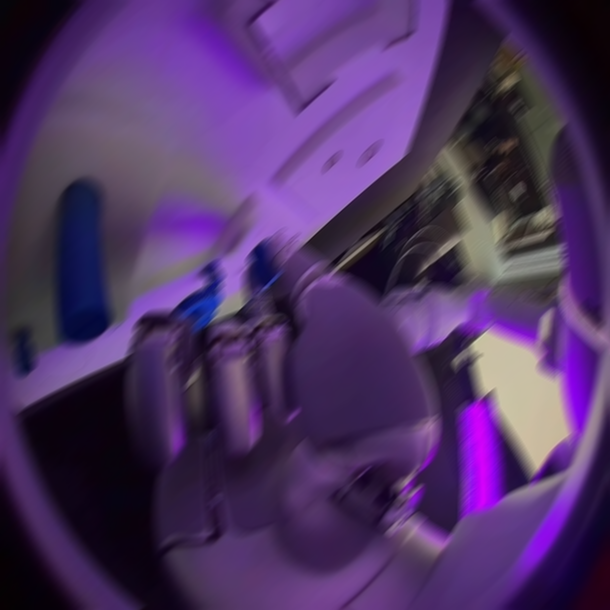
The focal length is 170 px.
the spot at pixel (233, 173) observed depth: 8.3 cm
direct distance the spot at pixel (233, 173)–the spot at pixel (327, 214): 14.7 cm
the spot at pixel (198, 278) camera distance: 14.8 cm
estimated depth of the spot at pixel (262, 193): 11.2 cm
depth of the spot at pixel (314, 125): 8.5 cm
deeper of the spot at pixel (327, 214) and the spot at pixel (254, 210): the spot at pixel (327, 214)
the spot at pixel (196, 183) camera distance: 7.1 cm
